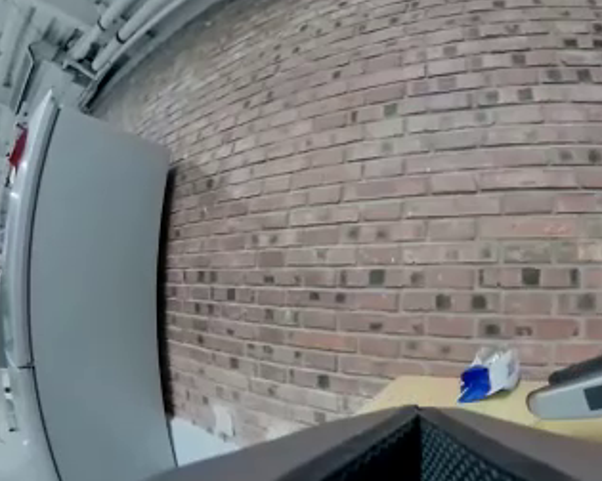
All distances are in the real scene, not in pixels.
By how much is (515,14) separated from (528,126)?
0.407 meters

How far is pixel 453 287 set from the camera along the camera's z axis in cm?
59.4

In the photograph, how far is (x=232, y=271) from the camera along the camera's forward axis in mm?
1043

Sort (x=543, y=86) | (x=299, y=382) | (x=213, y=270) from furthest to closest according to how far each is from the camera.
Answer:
(x=213, y=270) > (x=299, y=382) > (x=543, y=86)

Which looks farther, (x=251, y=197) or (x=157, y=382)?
(x=157, y=382)

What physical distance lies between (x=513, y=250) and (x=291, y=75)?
952mm

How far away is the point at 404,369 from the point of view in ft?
2.099

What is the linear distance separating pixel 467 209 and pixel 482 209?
37 millimetres

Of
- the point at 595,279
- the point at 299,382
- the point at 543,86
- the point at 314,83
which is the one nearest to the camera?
the point at 595,279

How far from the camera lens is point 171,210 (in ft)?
4.407

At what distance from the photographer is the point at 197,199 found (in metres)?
1.225

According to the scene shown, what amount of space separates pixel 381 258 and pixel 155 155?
1.050 m

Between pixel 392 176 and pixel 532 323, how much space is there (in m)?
0.511

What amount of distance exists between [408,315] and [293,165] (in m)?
0.583

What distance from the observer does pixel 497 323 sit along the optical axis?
51.8 cm

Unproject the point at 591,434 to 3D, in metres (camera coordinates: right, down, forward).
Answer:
(0.368, 0.270, 0.201)

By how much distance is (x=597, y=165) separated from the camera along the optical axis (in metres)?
0.418

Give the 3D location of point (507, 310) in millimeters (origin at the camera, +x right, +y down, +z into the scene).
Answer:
(446, 154, 510)

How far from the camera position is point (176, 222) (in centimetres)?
130.1

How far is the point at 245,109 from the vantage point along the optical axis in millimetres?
1139

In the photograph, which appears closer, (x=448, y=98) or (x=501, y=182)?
(x=501, y=182)

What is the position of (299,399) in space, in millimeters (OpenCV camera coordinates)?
(-31, 476, 822)

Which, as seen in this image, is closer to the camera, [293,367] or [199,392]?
[293,367]
